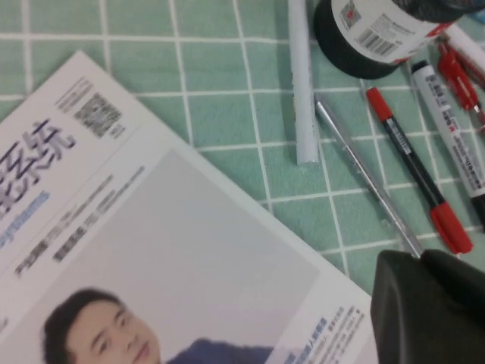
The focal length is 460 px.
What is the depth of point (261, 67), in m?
0.325
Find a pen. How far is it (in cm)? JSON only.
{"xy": [301, 84], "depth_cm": 31.1}
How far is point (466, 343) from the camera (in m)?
0.075
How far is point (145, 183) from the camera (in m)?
0.280
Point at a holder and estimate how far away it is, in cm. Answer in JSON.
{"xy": [379, 30], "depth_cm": 29.5}
